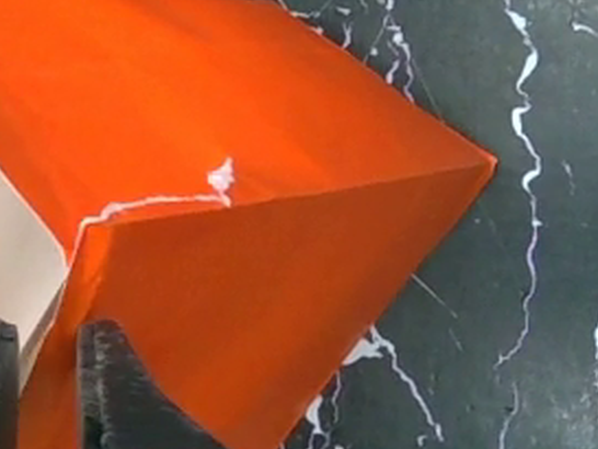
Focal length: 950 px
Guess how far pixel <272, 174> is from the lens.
209mm

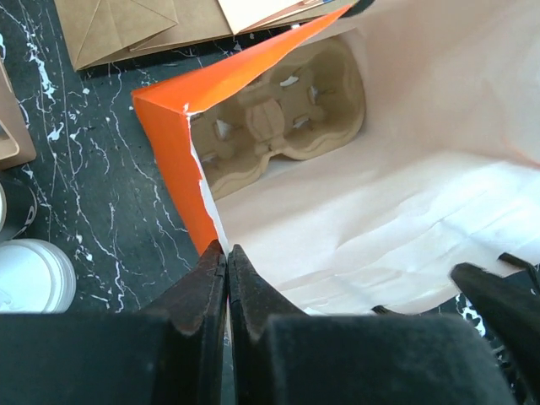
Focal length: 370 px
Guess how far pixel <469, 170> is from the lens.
252mm

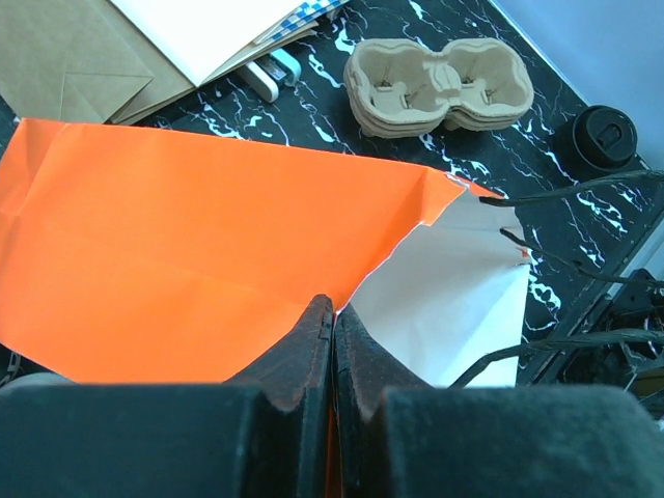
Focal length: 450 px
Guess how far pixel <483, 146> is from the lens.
556mm

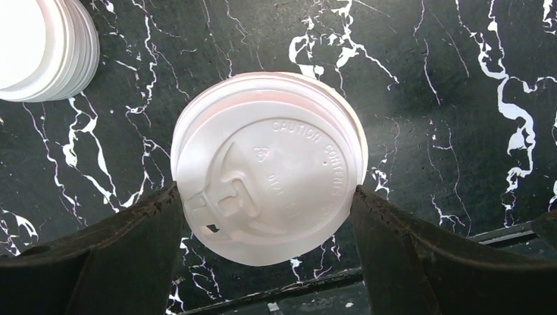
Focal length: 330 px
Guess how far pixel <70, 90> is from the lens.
253mm

